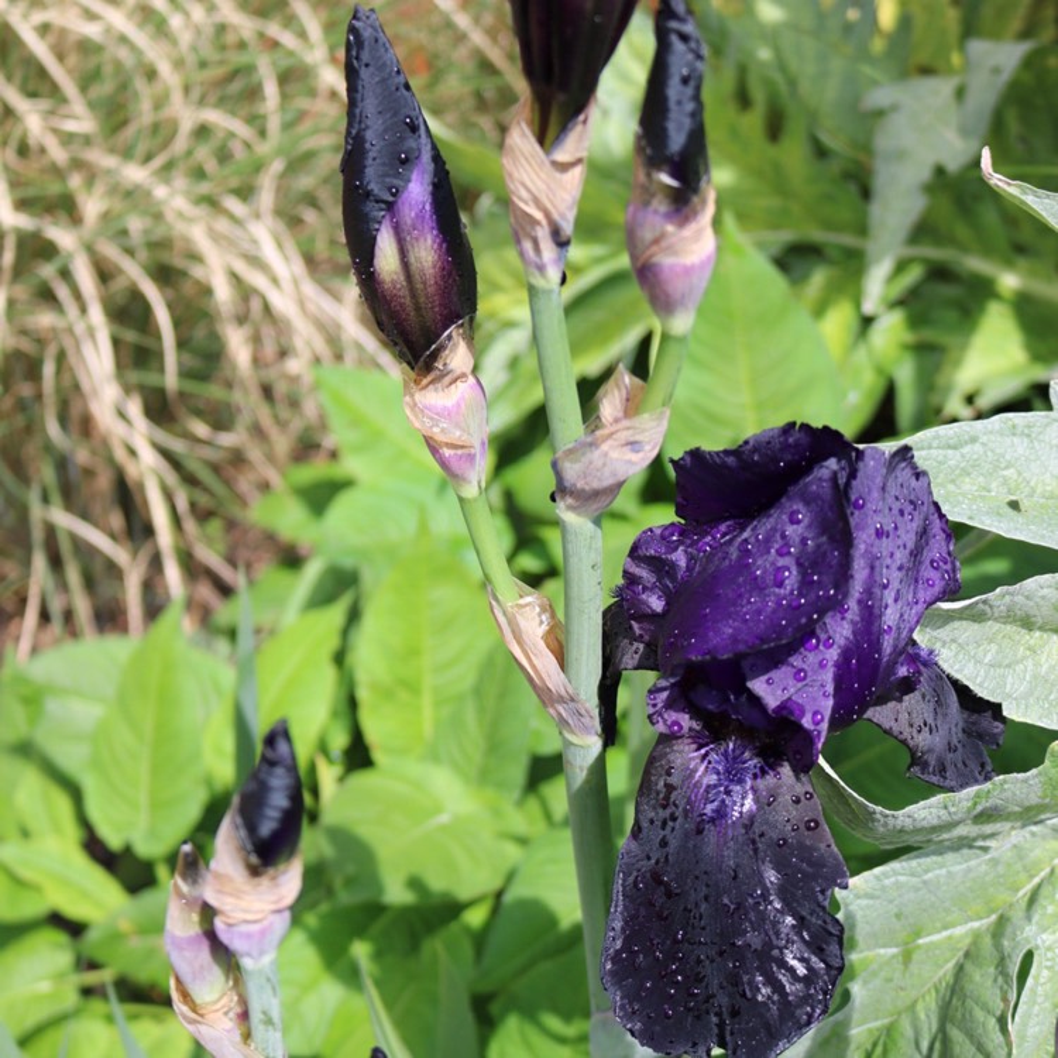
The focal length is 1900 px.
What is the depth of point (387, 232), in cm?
34.3
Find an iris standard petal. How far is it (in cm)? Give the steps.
Location: (766, 576)
Endpoints: (662, 669), (842, 502)
Apparent size = sqrt((842 - 662)**2 + (669 - 502)**2) = 246 px
True size ~ 4.5 cm
Depth = focal length * true size / apparent size = 1900 * 4.5 / 246 = 34.8 cm
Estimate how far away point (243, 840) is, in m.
0.35
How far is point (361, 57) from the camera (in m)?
0.34
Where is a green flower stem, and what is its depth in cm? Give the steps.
Location: (580, 645)
Endpoints: (552, 289), (603, 1012)
Apparent size = sqrt((603 - 552)**2 + (1012 - 289)**2) = 725 px
True size ~ 13.8 cm
Depth = focal length * true size / apparent size = 1900 * 13.8 / 725 = 36.2 cm
